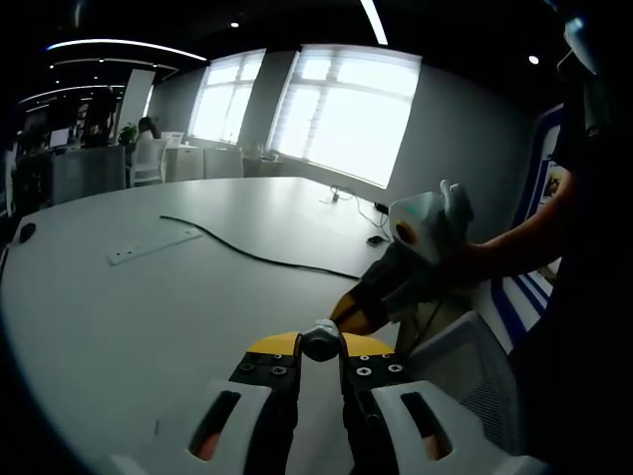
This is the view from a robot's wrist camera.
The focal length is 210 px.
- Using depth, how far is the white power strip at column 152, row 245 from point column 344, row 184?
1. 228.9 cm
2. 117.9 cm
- 1.
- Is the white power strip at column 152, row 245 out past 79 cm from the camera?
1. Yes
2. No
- 2.
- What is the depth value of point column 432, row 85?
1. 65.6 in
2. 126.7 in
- 1.
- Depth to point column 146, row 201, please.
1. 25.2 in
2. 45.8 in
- 1.
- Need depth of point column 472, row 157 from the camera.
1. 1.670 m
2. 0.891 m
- 1.
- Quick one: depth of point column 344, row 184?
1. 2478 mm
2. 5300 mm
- 1.
